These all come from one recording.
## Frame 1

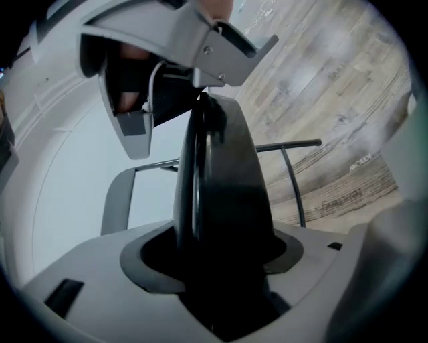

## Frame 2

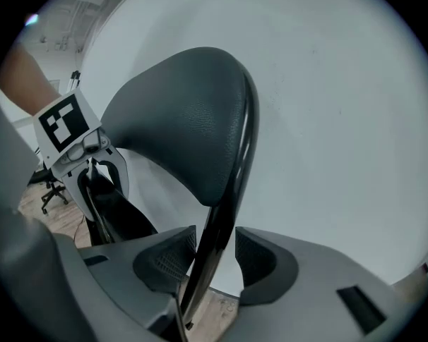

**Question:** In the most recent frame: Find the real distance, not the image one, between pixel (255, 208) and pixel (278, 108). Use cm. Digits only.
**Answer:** 16.8

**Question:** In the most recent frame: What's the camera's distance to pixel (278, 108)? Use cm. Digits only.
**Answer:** 13.2

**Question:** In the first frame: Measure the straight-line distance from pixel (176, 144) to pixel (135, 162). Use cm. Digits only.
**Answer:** 45.5

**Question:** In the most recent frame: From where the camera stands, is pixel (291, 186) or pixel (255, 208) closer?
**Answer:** pixel (291, 186)

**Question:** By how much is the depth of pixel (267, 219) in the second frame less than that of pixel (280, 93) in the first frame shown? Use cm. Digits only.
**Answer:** 22.2

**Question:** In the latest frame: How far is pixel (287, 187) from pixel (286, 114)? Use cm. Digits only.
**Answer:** 11.4

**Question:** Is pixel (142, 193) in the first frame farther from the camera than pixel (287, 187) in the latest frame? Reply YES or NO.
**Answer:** YES

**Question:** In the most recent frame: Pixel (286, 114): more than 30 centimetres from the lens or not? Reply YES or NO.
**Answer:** NO

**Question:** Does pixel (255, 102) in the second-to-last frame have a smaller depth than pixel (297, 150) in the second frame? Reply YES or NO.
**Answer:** NO

